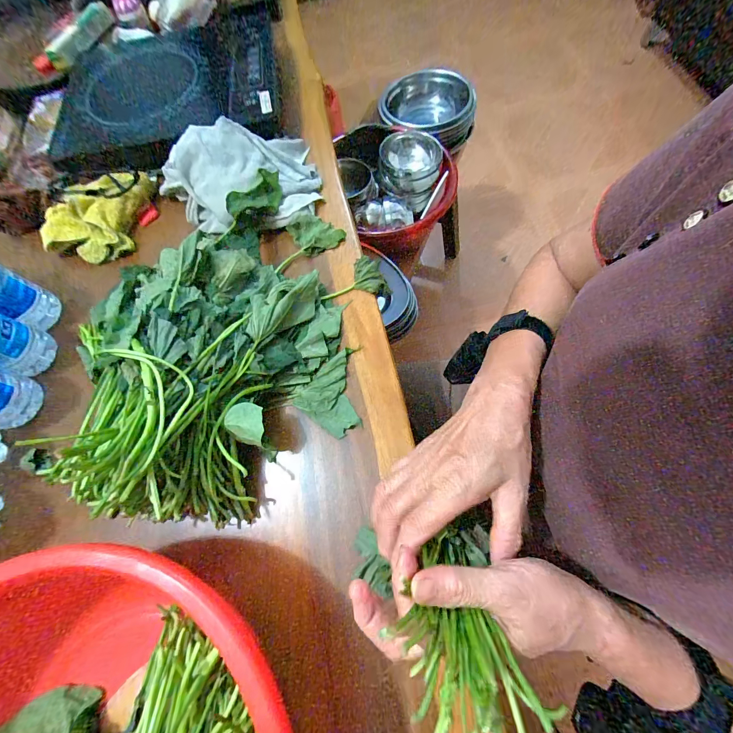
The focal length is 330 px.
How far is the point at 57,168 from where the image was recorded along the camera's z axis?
0.509m

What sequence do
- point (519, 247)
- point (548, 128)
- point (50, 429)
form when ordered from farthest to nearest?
1. point (548, 128)
2. point (519, 247)
3. point (50, 429)

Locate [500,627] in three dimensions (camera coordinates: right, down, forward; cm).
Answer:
(7.6, 14.8, 19.0)

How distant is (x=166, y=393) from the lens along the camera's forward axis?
289 mm

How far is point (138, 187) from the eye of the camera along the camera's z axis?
48.9 cm

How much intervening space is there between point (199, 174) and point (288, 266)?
6.96 inches

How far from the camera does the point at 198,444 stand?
1.010ft

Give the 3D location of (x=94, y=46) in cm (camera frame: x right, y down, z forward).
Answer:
(-49.1, -57.6, 59.7)

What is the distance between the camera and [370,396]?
369mm

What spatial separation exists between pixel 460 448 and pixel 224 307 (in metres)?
0.287

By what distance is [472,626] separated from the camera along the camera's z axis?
188mm

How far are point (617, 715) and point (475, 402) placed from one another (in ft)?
0.762

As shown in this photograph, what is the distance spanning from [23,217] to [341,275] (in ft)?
1.673

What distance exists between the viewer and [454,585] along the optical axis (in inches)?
7.49

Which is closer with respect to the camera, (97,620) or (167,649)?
(167,649)

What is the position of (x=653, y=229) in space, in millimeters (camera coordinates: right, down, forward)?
(189, -91, 223)

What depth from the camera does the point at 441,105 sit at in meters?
0.851

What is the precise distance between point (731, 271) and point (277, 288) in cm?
36.4

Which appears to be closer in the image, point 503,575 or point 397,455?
point 503,575

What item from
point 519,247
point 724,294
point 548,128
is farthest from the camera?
point 548,128

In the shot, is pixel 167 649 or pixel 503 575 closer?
pixel 503 575

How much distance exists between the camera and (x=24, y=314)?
41.4cm

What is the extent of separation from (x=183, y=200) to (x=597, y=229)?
1.750ft
